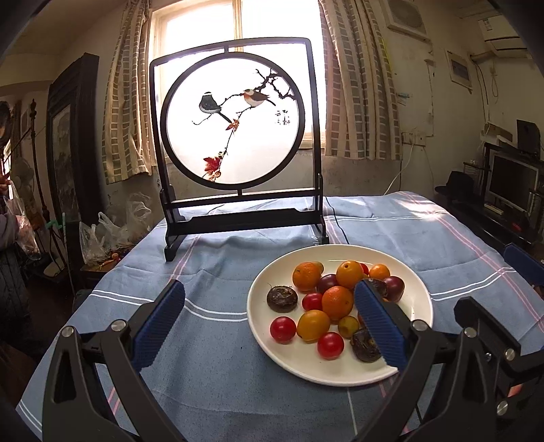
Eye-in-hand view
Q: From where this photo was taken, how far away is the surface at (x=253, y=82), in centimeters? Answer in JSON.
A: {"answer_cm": 35.3}
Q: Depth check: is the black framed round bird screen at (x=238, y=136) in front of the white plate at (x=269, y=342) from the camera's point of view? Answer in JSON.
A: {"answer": false}
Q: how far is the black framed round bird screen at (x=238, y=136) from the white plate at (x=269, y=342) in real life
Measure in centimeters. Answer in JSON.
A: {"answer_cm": 36.8}
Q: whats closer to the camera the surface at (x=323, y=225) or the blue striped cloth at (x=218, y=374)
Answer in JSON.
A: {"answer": "blue striped cloth at (x=218, y=374)"}
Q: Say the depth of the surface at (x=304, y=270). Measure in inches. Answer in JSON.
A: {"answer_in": 11.5}
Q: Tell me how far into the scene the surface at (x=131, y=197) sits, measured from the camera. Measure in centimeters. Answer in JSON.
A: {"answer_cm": 106.0}
